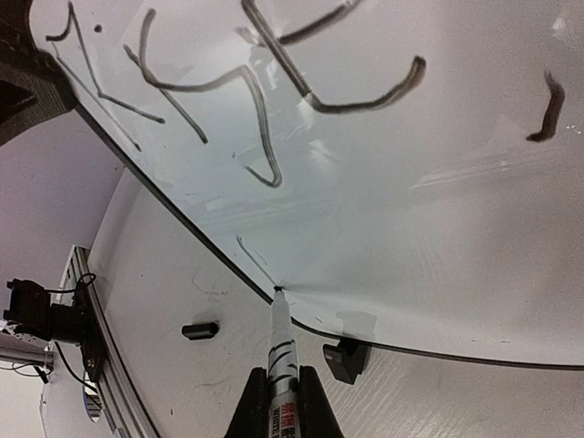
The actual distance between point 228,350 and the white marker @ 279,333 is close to six inches.
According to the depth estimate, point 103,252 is twenty inches from the camera.
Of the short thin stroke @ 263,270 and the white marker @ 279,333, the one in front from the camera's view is the white marker.
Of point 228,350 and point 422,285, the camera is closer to point 422,285.
